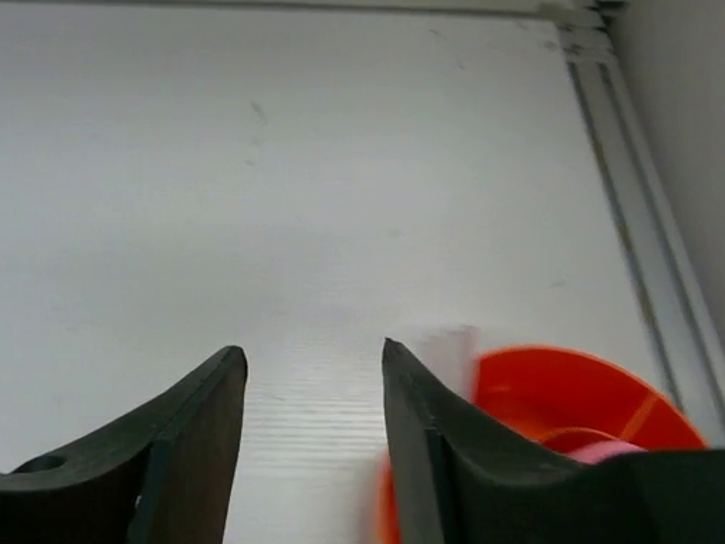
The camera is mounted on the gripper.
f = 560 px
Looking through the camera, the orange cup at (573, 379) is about 26cm away.
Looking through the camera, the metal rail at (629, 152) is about 47cm away.
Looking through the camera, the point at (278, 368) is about 33cm away.
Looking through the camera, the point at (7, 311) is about 33cm away.
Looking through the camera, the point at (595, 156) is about 44cm away.
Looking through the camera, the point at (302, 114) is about 43cm away.
